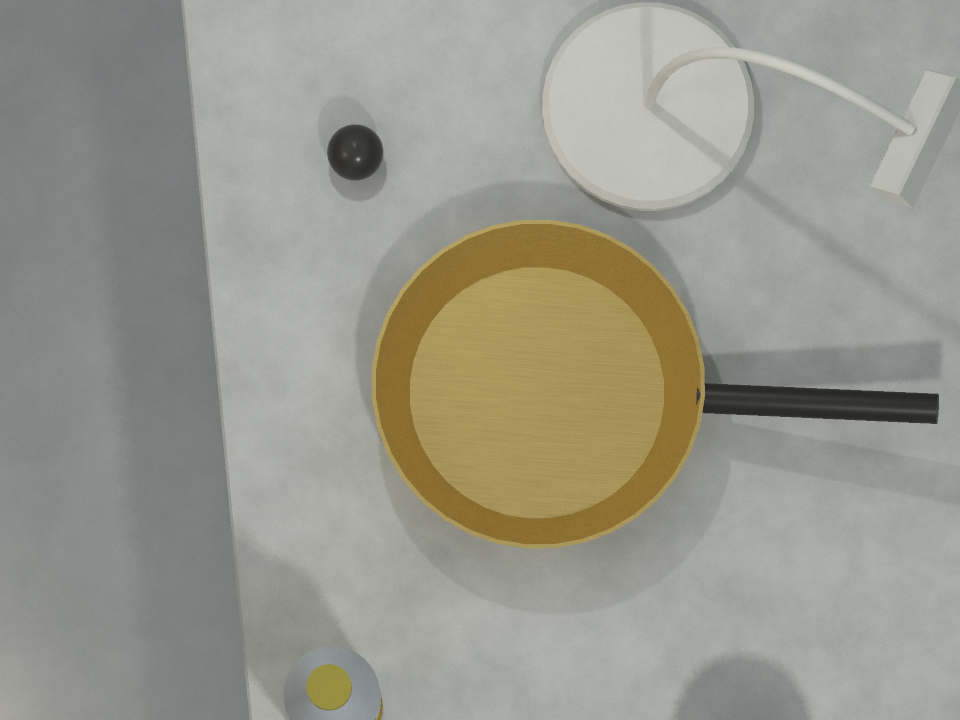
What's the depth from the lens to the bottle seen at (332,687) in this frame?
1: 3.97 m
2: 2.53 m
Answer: 2
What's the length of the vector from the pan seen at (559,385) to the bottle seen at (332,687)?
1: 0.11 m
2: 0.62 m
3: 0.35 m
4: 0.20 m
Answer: 3
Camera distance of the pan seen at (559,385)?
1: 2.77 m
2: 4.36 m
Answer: 1
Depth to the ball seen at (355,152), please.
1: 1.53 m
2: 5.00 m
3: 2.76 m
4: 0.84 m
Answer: 3
